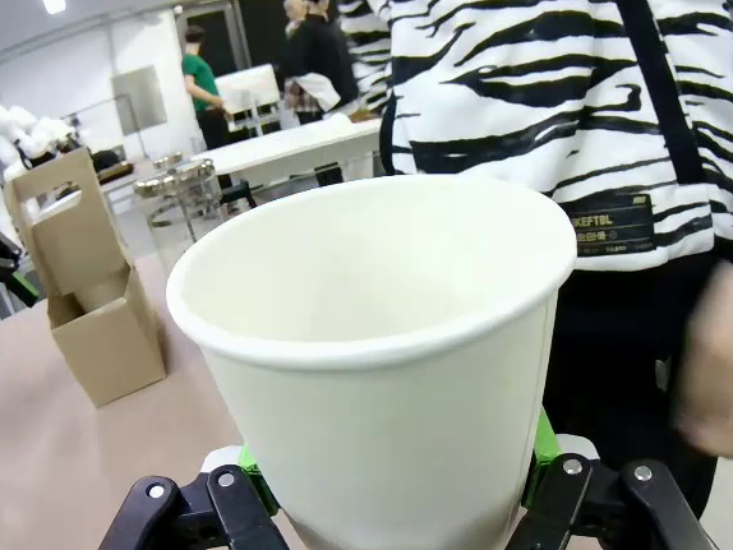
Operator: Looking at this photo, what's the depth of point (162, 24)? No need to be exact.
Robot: 5.3 metres.
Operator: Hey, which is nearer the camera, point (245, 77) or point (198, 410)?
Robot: Point (198, 410).
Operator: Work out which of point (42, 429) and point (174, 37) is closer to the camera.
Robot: Point (42, 429).
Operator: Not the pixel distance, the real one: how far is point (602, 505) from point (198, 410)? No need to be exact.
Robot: 0.3 metres.
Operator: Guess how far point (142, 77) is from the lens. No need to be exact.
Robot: 5.3 metres.
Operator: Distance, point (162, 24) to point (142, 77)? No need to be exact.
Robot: 0.8 metres.
